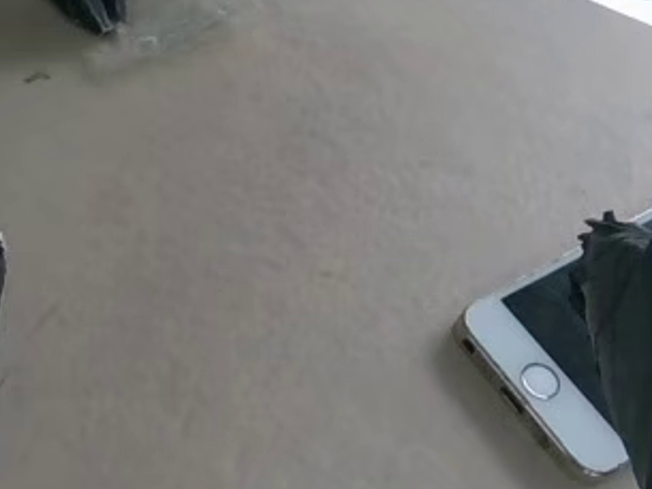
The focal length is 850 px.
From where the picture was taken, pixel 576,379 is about 21.8 centimetres away.
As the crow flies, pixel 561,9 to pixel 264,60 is 11.5 centimetres.
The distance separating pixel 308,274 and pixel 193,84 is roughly 8.0 centimetres.
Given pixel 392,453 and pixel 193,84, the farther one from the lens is pixel 193,84.
